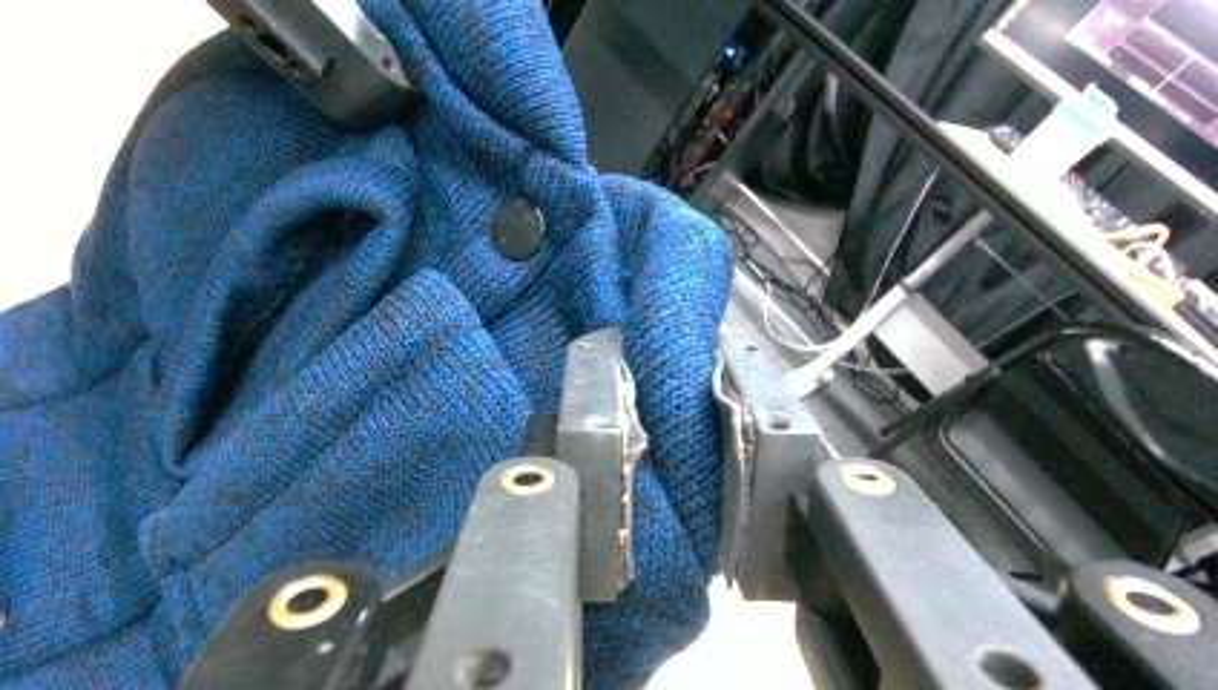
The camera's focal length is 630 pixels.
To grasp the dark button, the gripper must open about 0.4 inches.
